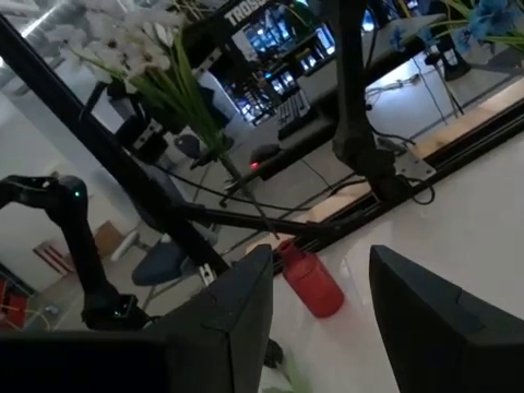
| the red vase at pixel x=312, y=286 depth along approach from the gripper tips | 337 mm. |
